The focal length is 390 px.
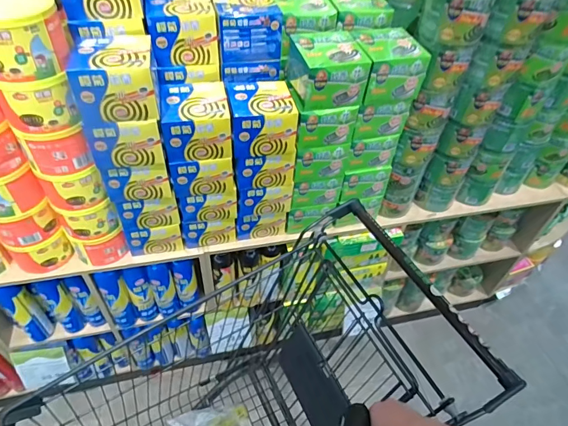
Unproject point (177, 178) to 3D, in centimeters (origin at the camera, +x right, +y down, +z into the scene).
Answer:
(-23.8, -7.7, 87.8)

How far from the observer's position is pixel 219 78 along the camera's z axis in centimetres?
88.6

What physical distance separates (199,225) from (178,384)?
1.538 feet

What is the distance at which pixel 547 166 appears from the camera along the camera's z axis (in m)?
1.310

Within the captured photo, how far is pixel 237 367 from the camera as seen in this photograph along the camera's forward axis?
117.8cm

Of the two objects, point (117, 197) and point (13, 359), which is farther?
point (13, 359)

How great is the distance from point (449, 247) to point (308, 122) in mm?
959

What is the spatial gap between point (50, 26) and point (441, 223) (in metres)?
1.270

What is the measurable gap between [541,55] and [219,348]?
4.180 ft

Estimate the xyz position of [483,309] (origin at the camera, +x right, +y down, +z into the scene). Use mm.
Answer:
(1002, 484, 1942)

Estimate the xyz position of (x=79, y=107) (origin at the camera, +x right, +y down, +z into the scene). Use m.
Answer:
(-0.364, -0.189, 0.705)

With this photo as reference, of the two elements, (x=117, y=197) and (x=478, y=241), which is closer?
(x=117, y=197)

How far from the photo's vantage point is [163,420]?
41.17 inches

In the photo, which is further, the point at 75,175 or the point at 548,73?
the point at 548,73

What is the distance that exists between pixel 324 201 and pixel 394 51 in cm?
42.1

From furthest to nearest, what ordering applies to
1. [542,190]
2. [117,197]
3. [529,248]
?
[529,248] > [542,190] > [117,197]

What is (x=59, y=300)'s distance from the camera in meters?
1.125

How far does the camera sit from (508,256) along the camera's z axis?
1635mm

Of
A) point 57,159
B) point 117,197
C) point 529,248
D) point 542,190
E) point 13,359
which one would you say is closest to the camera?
point 57,159

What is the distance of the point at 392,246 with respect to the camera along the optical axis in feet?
2.812

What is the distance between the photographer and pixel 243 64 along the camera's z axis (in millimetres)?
876

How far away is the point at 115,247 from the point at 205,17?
601 millimetres

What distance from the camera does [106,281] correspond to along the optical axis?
108.5cm
